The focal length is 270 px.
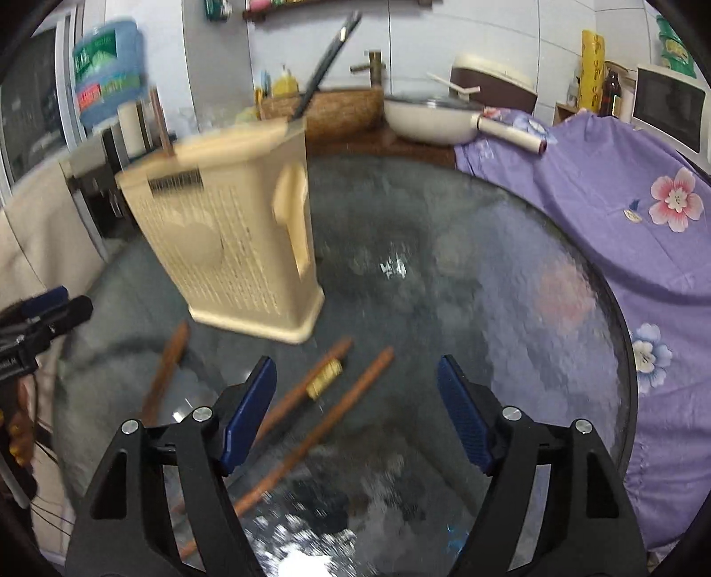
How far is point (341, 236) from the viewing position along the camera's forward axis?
1.097 ft

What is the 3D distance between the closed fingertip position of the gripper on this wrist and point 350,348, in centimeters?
8.9

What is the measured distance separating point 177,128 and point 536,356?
111.4cm

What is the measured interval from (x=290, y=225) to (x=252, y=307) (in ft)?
0.250

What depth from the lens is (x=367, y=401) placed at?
7.22 inches

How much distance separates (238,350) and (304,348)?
59mm

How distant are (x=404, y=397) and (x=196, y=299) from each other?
199 mm

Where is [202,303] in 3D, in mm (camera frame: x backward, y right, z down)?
(-226, -142, 16)

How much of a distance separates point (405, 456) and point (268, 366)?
4.58 inches

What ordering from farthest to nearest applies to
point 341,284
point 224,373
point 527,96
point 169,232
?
point 527,96 > point 341,284 > point 224,373 > point 169,232

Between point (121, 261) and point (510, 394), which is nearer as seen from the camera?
point (510, 394)

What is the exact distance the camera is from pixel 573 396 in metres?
0.162

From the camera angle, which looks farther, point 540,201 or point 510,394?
point 540,201

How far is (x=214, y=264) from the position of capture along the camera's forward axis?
177 mm

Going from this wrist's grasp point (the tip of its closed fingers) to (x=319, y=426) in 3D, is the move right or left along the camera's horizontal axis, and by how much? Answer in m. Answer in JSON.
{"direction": "left", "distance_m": 0.026}

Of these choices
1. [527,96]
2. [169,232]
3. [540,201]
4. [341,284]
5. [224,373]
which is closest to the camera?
[169,232]

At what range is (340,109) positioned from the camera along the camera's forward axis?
0.616 meters

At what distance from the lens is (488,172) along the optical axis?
56.9 centimetres

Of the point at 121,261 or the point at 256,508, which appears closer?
the point at 256,508

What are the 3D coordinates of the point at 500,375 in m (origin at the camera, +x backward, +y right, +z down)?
(-0.188, 0.116, 0.071)

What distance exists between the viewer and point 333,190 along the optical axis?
44.0 cm

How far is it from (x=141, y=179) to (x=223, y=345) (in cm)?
15.7

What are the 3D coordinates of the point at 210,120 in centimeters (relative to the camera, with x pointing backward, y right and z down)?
(-68.4, -47.4, -54.6)

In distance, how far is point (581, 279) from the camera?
0.844 ft

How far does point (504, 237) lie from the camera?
0.322 m

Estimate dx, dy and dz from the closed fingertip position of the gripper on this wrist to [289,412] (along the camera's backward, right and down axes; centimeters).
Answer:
(-4.5, -4.8, 5.2)

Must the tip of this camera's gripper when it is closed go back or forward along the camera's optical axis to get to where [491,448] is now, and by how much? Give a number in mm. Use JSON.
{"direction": "back", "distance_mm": 70}
